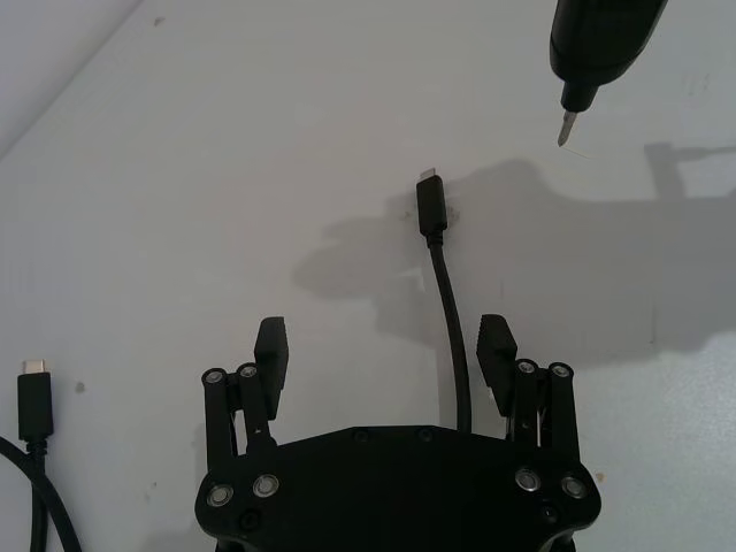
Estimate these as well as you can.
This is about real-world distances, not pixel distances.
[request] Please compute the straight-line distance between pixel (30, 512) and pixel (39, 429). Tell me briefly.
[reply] My estimate is 1.4 in.
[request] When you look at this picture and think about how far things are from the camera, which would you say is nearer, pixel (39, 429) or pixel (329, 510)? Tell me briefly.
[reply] Pixel (329, 510) is in front.
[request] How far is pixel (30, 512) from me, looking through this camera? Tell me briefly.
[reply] 7.9 in.
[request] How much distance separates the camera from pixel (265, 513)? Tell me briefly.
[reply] 4.0 in, roughly.
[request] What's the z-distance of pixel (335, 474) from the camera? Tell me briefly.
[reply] The camera is 4.2 in from pixel (335, 474).
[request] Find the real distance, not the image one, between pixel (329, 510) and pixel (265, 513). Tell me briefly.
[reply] 0.6 in
